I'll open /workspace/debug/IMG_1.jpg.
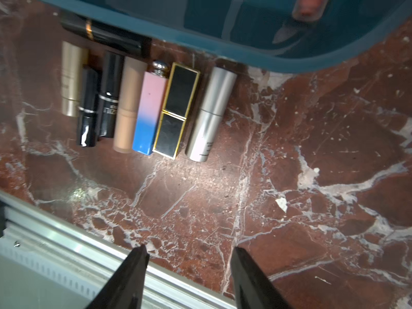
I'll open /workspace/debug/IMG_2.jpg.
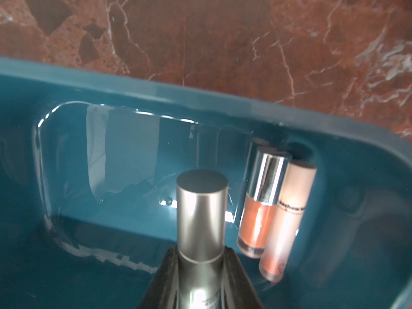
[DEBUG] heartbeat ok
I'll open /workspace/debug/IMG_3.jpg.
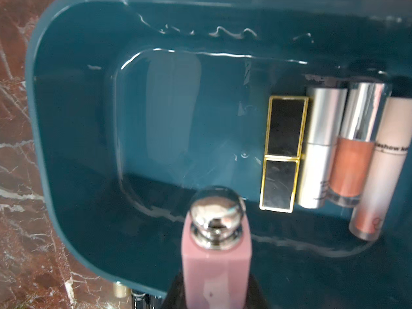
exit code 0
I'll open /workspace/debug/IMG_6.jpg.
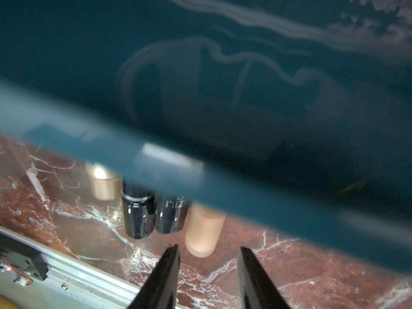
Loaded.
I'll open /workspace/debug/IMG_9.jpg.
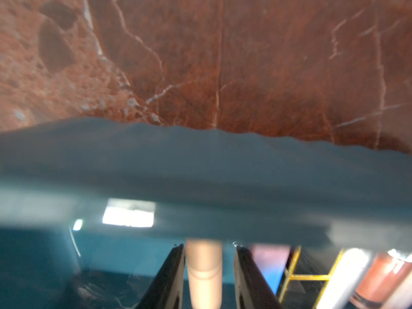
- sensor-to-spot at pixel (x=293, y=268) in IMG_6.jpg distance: 122 millimetres.
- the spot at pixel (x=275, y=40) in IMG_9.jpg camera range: 69 millimetres.
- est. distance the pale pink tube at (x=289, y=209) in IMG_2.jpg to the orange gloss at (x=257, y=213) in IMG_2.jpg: 22 millimetres.
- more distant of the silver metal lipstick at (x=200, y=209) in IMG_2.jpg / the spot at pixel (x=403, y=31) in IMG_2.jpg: The spot at pixel (x=403, y=31) in IMG_2.jpg.
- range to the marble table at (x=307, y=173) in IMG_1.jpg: 174 millimetres.
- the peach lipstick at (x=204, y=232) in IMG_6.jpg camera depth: 98 millimetres.
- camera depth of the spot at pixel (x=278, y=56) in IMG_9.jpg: 71 millimetres.
